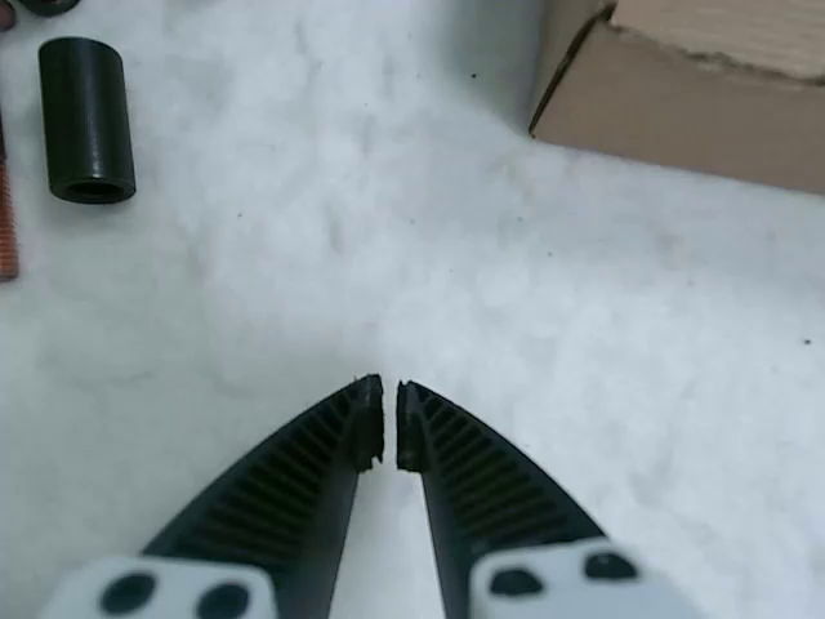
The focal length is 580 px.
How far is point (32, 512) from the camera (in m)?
0.142
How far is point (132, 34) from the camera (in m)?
0.153
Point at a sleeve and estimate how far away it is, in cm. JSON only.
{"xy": [88, 120], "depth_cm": 13.5}
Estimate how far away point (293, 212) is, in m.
0.152
